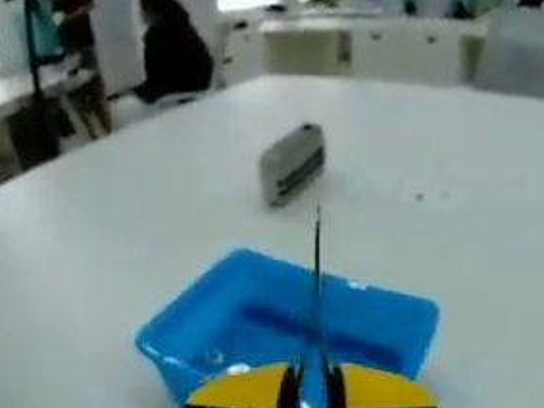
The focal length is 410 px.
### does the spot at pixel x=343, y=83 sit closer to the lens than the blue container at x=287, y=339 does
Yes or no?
No.

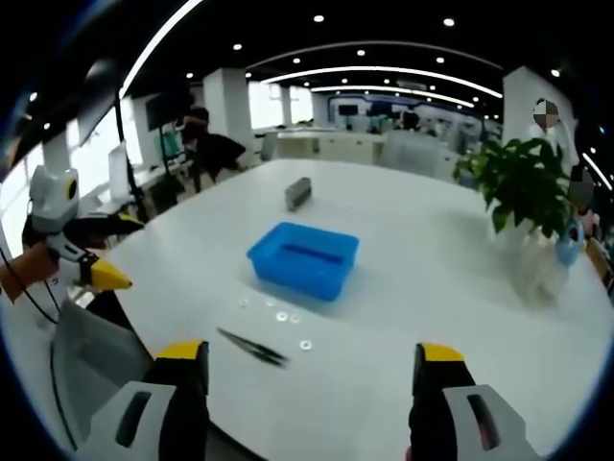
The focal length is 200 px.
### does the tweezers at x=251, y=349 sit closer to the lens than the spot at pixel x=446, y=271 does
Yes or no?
Yes.

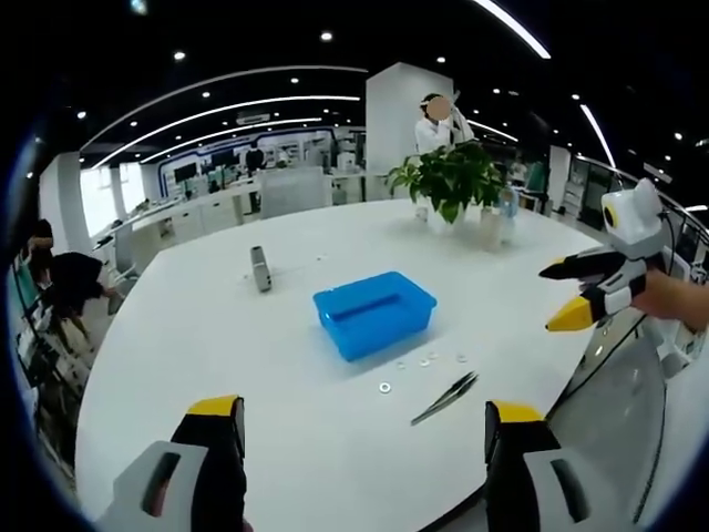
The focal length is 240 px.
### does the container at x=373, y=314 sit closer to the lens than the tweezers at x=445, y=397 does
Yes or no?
No.

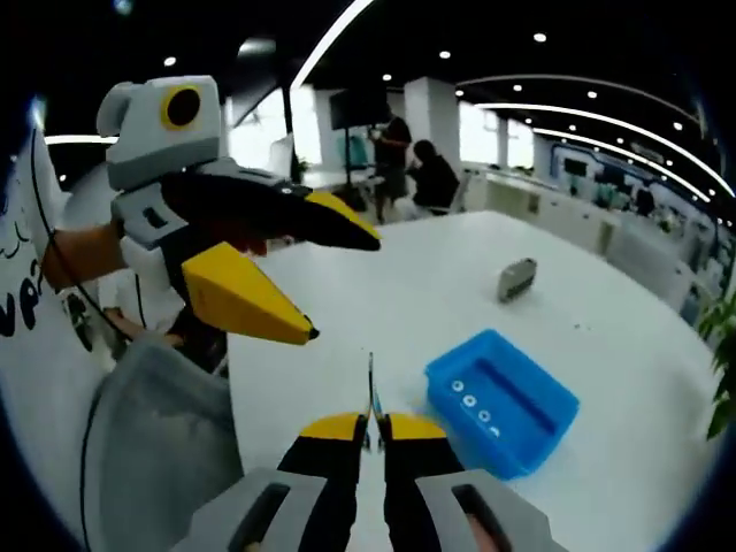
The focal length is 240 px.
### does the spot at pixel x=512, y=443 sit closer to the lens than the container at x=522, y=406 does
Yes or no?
Yes.

